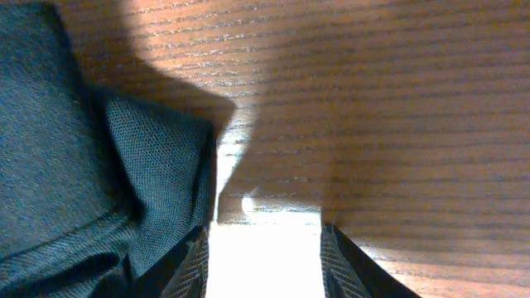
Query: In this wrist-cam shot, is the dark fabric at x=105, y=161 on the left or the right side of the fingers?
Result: Left.
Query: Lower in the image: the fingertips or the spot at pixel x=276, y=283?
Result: The spot at pixel x=276, y=283.
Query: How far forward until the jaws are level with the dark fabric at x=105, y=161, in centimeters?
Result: 1.1 cm.
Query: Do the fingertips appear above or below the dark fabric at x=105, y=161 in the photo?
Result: Below.
